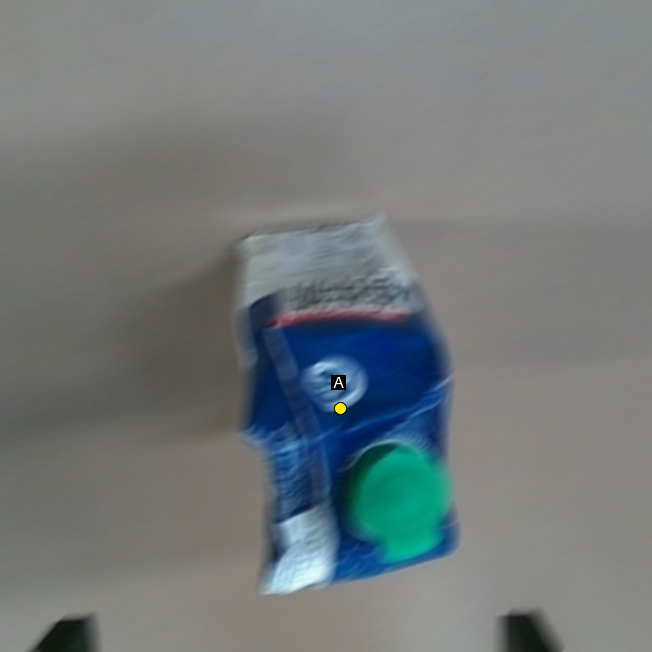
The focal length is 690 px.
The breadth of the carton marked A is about 2.6 inches.
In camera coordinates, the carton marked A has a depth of 8.5 inches.
